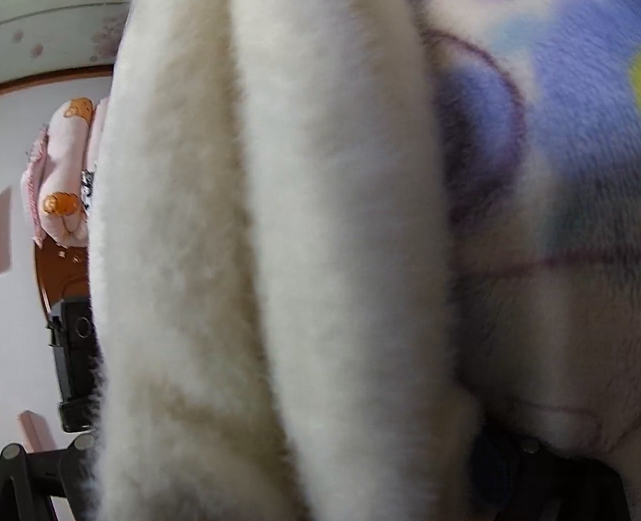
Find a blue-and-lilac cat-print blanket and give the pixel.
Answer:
(578, 193)

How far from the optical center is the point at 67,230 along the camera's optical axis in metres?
1.059

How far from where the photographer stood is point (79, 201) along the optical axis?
3.086 feet

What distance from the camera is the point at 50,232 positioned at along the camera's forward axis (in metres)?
0.961

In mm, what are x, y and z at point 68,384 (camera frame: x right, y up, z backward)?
(-224, -105, -187)

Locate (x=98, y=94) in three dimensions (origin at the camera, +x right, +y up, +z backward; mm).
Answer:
(-1563, 1256, -1536)

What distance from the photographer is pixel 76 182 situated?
909 millimetres

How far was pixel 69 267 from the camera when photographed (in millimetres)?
1210

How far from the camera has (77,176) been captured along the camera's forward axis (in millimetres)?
917

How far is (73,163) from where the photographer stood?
896mm

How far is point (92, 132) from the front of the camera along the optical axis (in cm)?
97.6
